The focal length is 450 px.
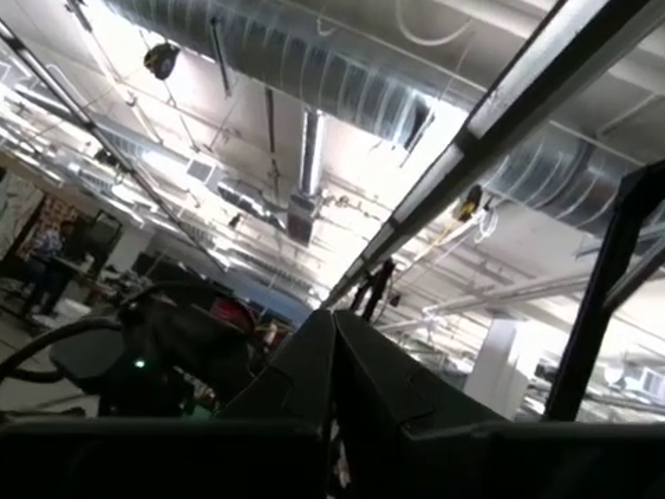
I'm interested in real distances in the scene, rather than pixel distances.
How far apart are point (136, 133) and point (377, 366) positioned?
599.9 centimetres

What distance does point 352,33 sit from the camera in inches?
94.60

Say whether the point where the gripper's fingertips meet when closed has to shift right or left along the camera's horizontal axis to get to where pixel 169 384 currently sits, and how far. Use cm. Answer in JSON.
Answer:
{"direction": "left", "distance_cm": 13.3}

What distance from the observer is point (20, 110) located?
5.178 m

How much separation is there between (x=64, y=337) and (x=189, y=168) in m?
5.339

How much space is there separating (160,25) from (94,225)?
3580 mm

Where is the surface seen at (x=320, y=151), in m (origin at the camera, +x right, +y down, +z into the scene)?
(-0.108, -0.823, 3.807)

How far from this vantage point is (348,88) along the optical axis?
8.008 ft

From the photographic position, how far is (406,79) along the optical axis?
2337 millimetres

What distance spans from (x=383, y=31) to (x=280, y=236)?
3.500 meters

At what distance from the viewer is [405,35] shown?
2367mm

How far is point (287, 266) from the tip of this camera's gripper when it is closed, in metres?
5.548

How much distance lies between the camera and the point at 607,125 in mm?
2377

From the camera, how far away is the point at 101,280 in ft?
17.561

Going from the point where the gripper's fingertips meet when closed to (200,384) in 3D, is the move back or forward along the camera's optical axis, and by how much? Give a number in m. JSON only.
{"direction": "forward", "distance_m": 0.283}

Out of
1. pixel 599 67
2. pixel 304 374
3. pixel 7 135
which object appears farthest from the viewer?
pixel 7 135

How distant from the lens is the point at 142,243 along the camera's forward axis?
219.31 inches

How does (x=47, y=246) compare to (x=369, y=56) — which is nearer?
(x=369, y=56)

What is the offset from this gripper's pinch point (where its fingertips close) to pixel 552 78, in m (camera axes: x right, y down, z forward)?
(0.604, -0.494, 1.183)

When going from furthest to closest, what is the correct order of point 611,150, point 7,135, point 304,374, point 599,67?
point 7,135 → point 611,150 → point 599,67 → point 304,374

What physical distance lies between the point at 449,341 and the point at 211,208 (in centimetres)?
334.8

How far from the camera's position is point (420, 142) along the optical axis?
260.8cm

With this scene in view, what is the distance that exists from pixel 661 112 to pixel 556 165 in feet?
1.611

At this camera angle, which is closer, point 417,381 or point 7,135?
point 417,381

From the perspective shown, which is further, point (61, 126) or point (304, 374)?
point (61, 126)

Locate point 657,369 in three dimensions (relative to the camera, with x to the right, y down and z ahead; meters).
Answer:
(2.966, 1.102, 4.326)

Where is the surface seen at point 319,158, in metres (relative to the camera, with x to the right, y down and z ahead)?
(-0.124, -0.789, 3.928)
